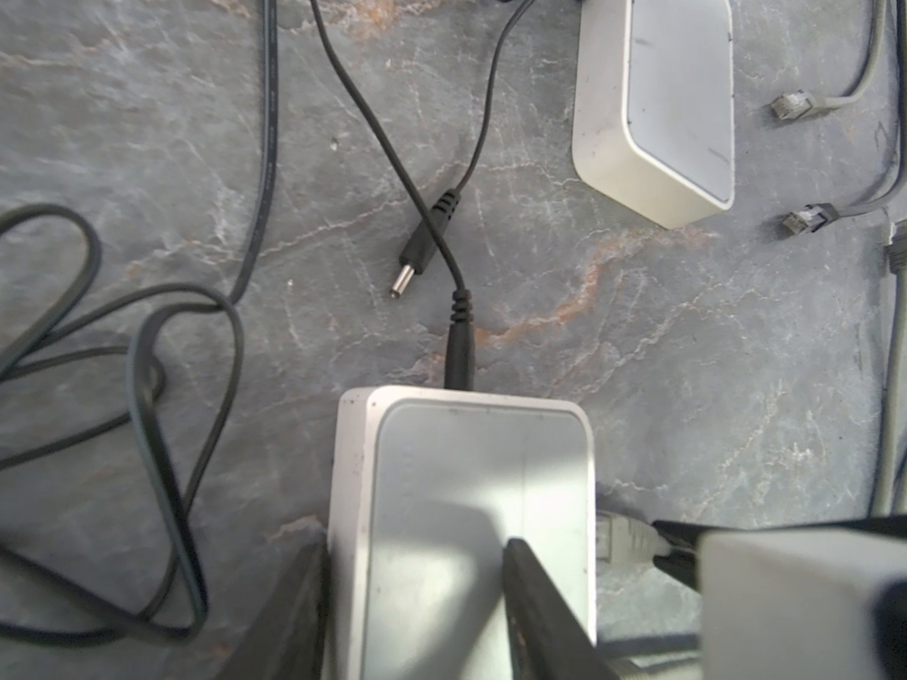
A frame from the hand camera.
1. With 10 cm more along my pointing direction, would I still be short of the plug located at (417, 254)? Write 1 for yes and 0 for no.
0
2. wrist view, how much up or down to line the jaws with the plug located at (417, 254)?
up 5.6 cm
3. How far do I shift left or right to line up with the plug located at (417, 254)?
right 0.5 cm
